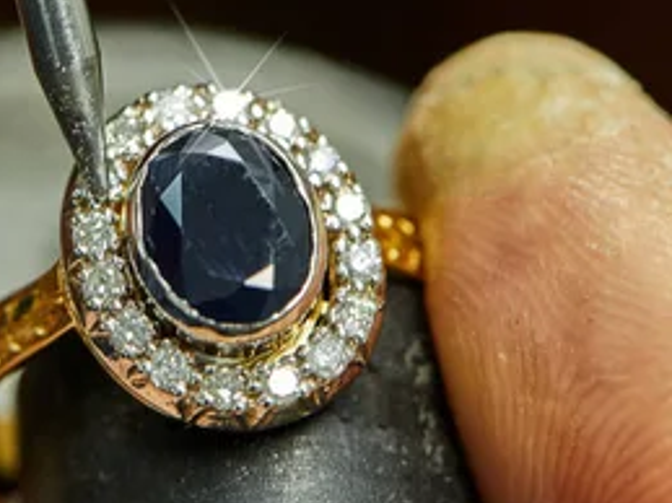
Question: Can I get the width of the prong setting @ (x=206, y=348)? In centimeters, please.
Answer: 1.3

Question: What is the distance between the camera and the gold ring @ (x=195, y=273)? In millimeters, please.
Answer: 118

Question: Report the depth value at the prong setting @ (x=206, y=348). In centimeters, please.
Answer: 11.9

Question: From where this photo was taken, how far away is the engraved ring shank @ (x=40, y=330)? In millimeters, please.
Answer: 121

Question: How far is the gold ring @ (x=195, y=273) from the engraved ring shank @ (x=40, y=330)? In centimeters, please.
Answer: 0.8

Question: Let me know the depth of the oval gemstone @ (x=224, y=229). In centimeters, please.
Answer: 11.8

